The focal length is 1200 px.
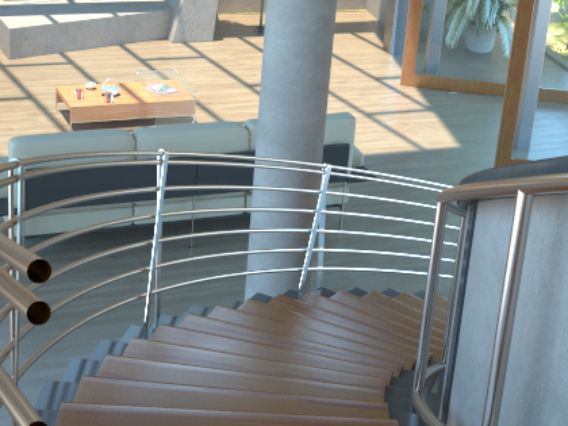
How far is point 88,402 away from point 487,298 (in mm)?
1255

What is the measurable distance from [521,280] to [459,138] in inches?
347

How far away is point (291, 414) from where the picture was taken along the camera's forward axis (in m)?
3.51

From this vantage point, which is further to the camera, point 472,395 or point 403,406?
point 403,406

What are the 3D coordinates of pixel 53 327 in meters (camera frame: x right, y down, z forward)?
(-1.48, 0.73, 7.84)

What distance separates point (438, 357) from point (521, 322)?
9.35 ft

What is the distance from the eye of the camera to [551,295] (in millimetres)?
2814

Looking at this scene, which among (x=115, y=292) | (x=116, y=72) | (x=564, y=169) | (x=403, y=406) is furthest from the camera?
(x=116, y=72)

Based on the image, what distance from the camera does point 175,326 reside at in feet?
16.2

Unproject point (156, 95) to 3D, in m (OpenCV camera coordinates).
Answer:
(-1.22, -1.13, 11.45)

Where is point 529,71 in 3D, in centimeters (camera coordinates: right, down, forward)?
(219, -126, 1058)

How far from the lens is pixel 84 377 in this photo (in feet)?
12.6

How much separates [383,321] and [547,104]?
495 centimetres

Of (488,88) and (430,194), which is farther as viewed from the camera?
(488,88)

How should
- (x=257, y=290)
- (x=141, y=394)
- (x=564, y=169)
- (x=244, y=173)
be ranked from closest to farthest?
1. (x=564, y=169)
2. (x=141, y=394)
3. (x=257, y=290)
4. (x=244, y=173)

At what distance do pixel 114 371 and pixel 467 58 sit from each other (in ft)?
31.1

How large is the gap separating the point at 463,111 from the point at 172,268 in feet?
15.9

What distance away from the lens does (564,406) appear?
2.74 m

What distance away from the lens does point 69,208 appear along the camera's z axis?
8593 mm

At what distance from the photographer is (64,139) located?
839 centimetres

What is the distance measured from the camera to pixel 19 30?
12.9 metres

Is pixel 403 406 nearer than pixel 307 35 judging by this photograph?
Yes

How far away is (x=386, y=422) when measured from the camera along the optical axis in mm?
3507
